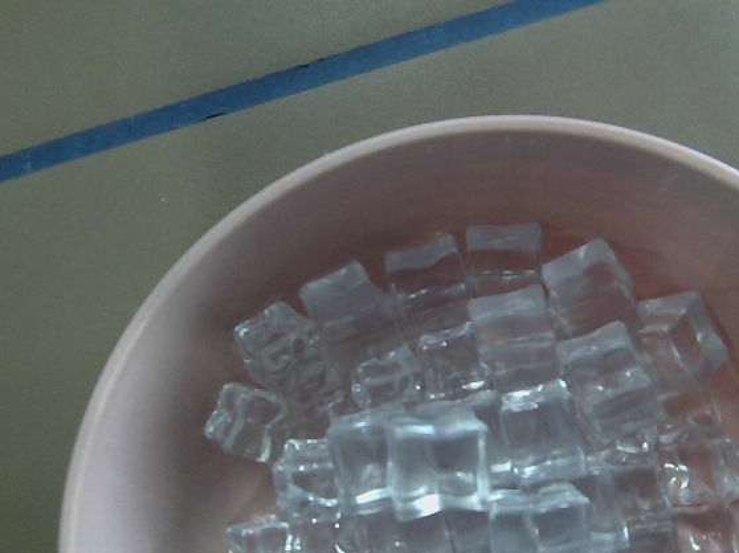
If the robot picked up the pink bowl at pixel (154, 495), which horizontal direction would it need to carry it to reach the ice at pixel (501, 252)? right
From this view, does the ice appear narrower than 1.7 inches? Yes
Please state whether the pink bowl at pixel (154, 495) is down or up from the ice in the image frame. down
